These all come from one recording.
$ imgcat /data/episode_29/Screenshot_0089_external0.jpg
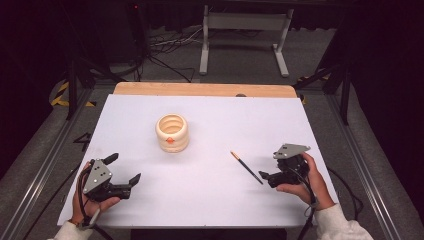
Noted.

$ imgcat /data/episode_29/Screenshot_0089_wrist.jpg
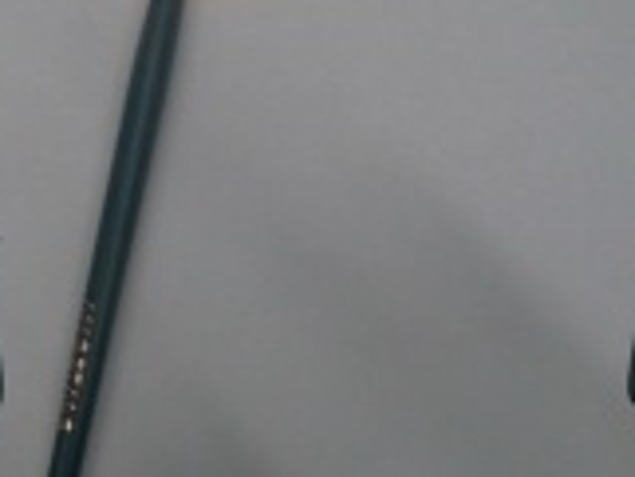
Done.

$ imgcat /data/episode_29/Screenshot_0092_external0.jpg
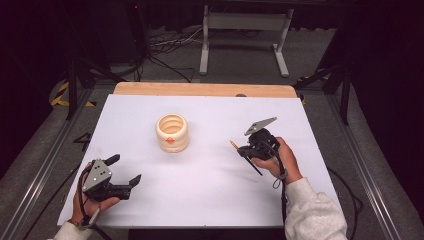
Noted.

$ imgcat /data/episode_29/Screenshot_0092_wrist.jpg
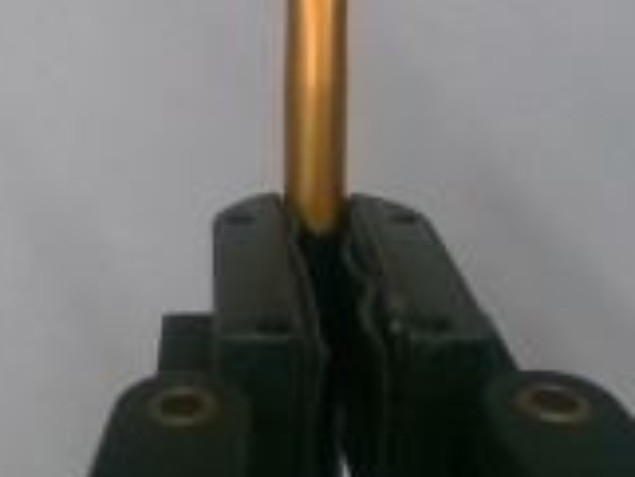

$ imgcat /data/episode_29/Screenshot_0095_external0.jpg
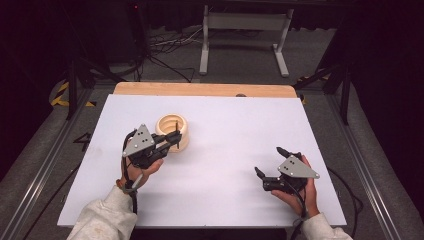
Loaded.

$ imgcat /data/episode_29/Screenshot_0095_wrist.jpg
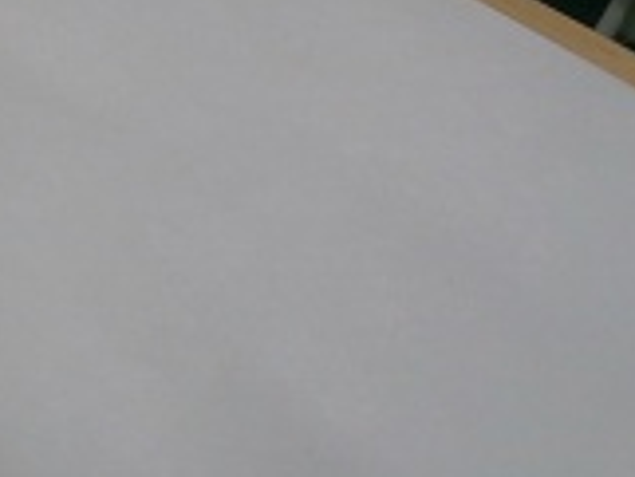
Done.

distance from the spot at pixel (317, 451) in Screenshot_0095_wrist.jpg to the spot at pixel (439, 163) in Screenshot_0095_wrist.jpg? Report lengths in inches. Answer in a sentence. The distance separating the spot at pixel (317, 451) in Screenshot_0095_wrist.jpg and the spot at pixel (439, 163) in Screenshot_0095_wrist.jpg is roughly 5.4 inches.
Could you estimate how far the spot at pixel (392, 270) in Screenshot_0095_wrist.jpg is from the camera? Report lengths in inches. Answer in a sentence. The camera's distance to the spot at pixel (392, 270) in Screenshot_0095_wrist.jpg comes out to 9.8 inches.
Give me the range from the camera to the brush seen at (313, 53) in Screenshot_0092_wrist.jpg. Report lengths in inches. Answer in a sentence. The brush seen at (313, 53) in Screenshot_0092_wrist.jpg is at a depth of 3.7 inches.
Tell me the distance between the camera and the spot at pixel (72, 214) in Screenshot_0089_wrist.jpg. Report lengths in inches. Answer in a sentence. The camera depth at the spot at pixel (72, 214) in Screenshot_0089_wrist.jpg is 6.4 inches.
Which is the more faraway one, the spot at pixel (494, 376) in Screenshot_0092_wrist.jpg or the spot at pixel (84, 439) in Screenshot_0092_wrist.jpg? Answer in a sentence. Between the spot at pixel (494, 376) in Screenshot_0092_wrist.jpg and the spot at pixel (84, 439) in Screenshot_0092_wrist.jpg, the one lying at greater depth is the spot at pixel (84, 439) in Screenshot_0092_wrist.jpg.
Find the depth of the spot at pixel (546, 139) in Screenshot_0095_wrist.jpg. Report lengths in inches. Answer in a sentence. The spot at pixel (546, 139) in Screenshot_0095_wrist.jpg lies at roughly 13.4 inches from the camera.
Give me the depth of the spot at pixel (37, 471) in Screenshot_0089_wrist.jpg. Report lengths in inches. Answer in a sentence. Relative to the camera, the spot at pixel (37, 471) in Screenshot_0089_wrist.jpg sits at a depth of 5.7 inches.
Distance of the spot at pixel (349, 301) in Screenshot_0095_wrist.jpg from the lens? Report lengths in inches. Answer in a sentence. The spot at pixel (349, 301) in Screenshot_0095_wrist.jpg is at a depth of 9.2 inches.
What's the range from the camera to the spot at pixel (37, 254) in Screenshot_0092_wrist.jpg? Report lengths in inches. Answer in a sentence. From the lens, the spot at pixel (37, 254) in Screenshot_0092_wrist.jpg is about 7.0 inches away.
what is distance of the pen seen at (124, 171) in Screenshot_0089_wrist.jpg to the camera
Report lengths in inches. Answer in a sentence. The pen seen at (124, 171) in Screenshot_0089_wrist.jpg lies at roughly 6.5 inches from the camera.
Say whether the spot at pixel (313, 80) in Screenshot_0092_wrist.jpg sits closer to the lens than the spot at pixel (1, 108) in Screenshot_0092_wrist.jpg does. Yes.
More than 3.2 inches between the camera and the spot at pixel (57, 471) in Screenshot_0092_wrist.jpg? Yes.
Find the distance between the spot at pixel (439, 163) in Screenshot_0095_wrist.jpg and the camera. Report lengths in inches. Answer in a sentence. By my estimate, the spot at pixel (439, 163) in Screenshot_0095_wrist.jpg is 11.8 inches from the camera.
